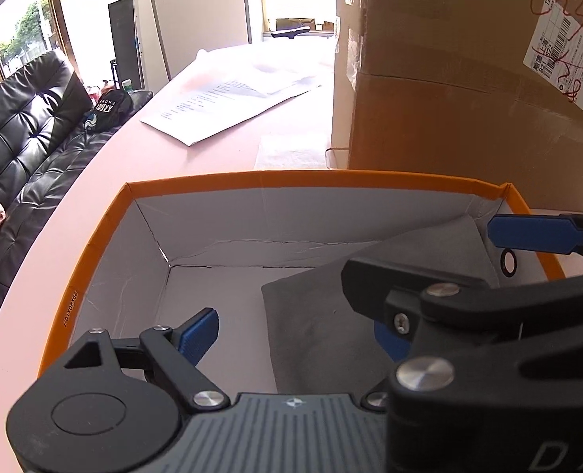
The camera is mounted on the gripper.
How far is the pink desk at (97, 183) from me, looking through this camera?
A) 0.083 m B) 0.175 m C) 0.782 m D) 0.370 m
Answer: D
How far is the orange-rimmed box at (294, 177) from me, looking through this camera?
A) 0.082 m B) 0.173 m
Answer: B
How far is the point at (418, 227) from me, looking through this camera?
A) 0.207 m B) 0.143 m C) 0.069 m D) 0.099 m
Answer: A
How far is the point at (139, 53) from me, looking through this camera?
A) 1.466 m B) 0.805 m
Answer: A
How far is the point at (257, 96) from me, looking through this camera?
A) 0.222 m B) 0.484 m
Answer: B
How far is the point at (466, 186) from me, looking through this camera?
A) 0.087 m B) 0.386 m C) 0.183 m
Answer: C
